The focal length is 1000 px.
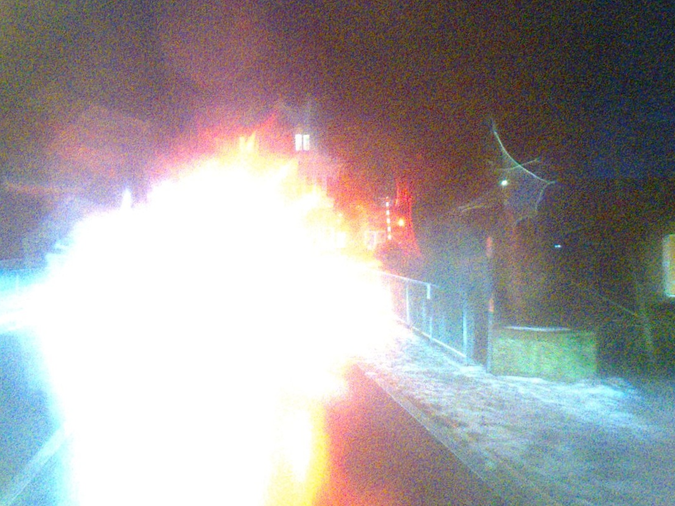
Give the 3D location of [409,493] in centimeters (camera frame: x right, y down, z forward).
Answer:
(46, 149, 648)

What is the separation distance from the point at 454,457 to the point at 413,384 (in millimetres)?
3833

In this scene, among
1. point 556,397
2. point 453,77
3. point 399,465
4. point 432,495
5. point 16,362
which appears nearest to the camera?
point 432,495

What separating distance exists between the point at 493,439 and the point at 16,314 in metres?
18.5

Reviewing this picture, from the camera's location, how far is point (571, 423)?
8.81 metres

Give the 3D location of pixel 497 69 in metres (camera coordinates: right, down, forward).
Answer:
(5.17, -5.68, 32.77)

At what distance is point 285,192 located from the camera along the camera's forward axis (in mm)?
72841

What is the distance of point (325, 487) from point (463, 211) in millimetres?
26262

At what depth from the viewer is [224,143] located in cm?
7334

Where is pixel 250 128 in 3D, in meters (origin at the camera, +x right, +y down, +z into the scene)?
(-6.39, -8.73, 73.09)

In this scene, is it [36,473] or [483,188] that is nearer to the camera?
[36,473]

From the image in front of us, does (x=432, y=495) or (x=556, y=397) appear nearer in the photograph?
(x=432, y=495)

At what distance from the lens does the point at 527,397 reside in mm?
10311

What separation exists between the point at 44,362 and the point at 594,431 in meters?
8.28

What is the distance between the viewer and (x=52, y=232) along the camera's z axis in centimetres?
7315

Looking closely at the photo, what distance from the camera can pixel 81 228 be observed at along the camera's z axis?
73.1 meters

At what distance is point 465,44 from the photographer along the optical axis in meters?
36.3

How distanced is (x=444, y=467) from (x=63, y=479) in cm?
266

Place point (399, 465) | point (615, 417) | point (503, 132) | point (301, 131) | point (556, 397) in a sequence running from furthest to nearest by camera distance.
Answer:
1. point (301, 131)
2. point (503, 132)
3. point (556, 397)
4. point (615, 417)
5. point (399, 465)

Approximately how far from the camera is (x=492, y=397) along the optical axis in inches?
405

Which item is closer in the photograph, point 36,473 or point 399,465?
point 36,473

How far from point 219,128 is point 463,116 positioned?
43501 mm

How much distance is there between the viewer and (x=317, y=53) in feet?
118
